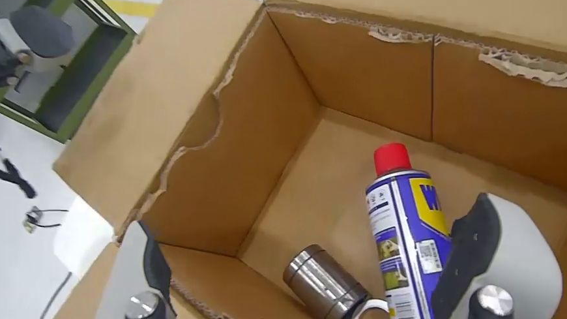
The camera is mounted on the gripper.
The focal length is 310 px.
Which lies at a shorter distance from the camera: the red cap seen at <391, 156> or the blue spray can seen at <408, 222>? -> the blue spray can
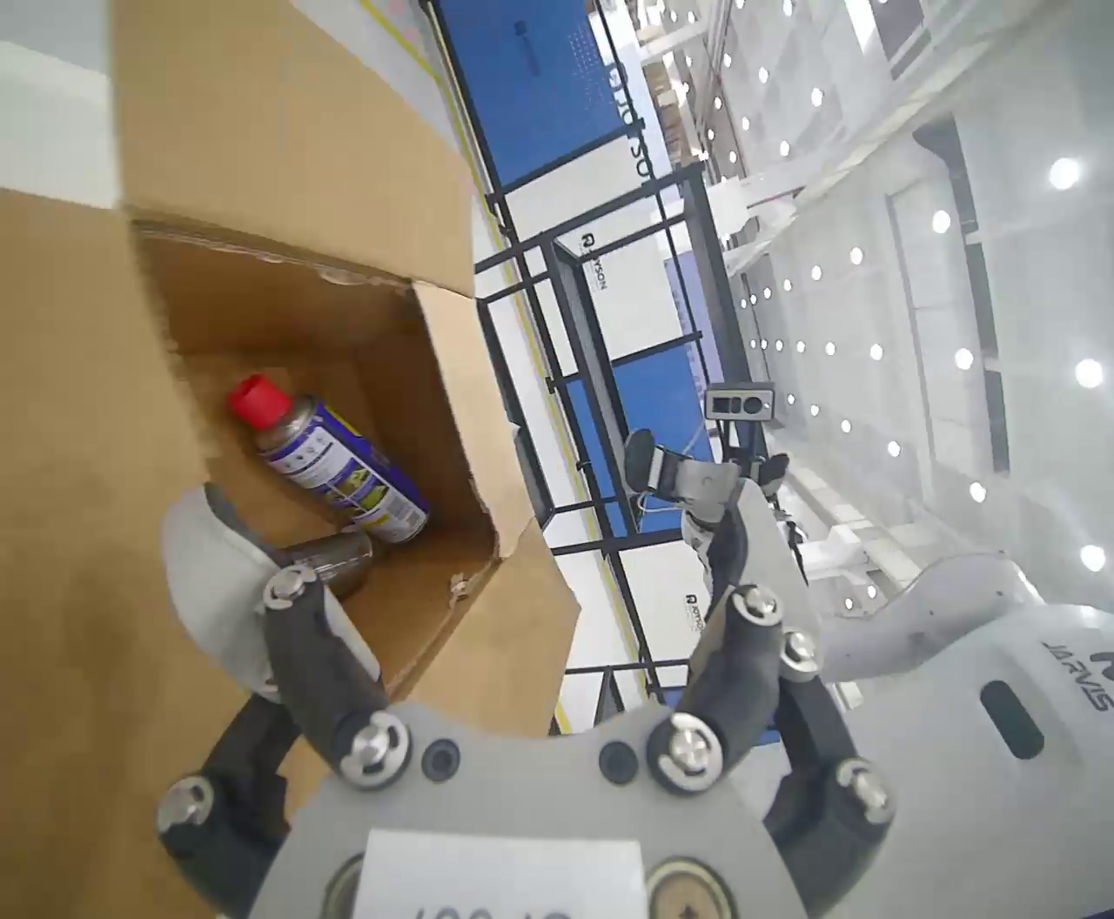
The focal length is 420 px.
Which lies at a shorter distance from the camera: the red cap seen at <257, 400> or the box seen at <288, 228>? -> the box
